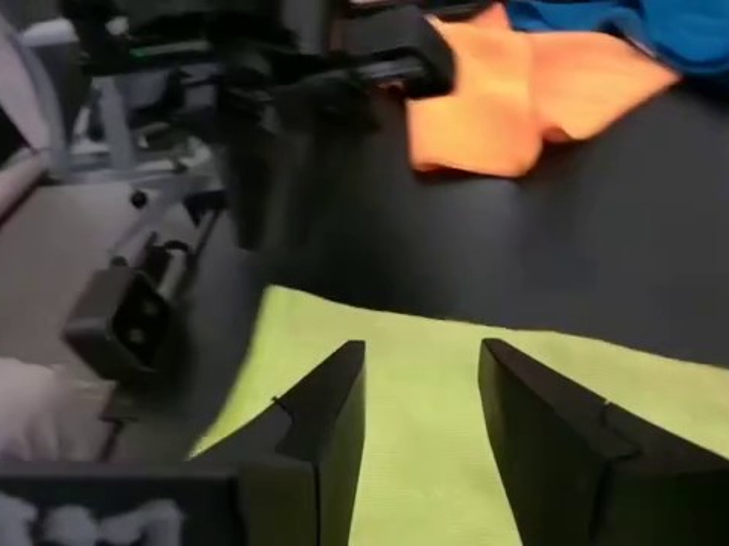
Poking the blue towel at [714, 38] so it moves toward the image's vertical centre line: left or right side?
right
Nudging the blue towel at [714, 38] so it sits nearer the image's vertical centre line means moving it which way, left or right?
left
